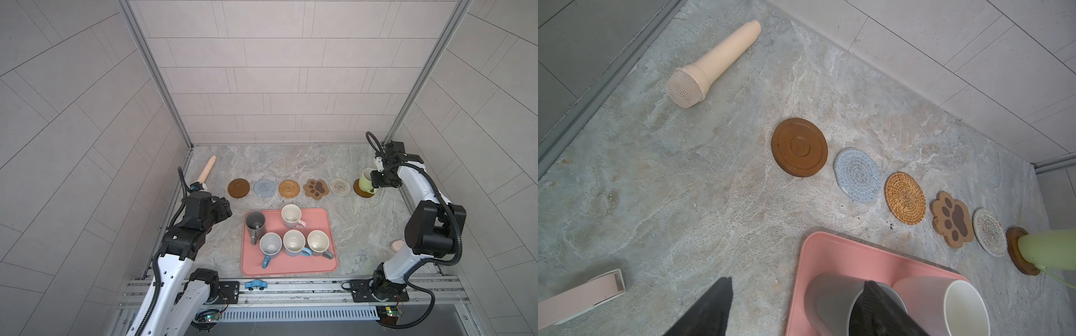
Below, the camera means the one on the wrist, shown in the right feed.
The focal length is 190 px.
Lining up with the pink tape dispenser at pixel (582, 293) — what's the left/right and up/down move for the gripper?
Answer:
21.4 cm to the left, 9.1 cm down
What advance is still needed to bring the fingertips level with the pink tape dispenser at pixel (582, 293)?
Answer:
5.4 cm
